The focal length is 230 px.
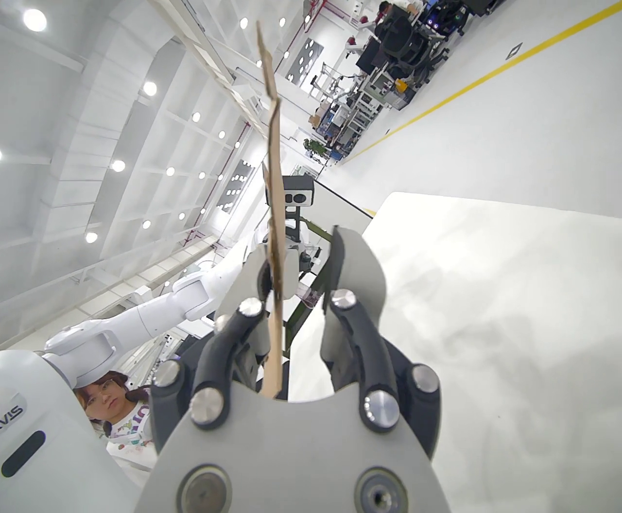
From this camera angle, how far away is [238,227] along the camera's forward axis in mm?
6121

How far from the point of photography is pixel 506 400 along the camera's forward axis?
181 millimetres

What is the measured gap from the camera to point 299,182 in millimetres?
321

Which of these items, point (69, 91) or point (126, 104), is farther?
point (126, 104)

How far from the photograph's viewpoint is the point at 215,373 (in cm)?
6.4

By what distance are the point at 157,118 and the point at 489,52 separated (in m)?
5.010

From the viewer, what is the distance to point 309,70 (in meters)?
4.617

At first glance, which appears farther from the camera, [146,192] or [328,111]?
[146,192]

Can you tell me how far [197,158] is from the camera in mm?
5579

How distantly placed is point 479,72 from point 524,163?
3.456ft

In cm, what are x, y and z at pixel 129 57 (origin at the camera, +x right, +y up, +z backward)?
(-271.1, 272.9, -317.6)

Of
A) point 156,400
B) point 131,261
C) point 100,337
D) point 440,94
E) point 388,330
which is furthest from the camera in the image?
point 131,261

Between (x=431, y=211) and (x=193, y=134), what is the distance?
5.936 meters

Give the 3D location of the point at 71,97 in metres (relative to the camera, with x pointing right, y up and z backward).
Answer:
(-3.427, 2.035, -2.962)

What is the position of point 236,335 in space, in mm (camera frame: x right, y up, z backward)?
(-24, -31, -74)

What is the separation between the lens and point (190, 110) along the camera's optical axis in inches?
182.07

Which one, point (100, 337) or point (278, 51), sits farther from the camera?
point (278, 51)

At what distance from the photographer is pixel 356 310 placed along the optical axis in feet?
0.269

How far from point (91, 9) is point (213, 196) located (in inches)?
169.95

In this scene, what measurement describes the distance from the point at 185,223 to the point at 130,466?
6.349 m

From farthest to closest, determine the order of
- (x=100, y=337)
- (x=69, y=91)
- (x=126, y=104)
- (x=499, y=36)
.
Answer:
(x=126, y=104) > (x=69, y=91) > (x=499, y=36) > (x=100, y=337)

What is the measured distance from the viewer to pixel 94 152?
145.38 inches

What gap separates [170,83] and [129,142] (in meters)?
1.333
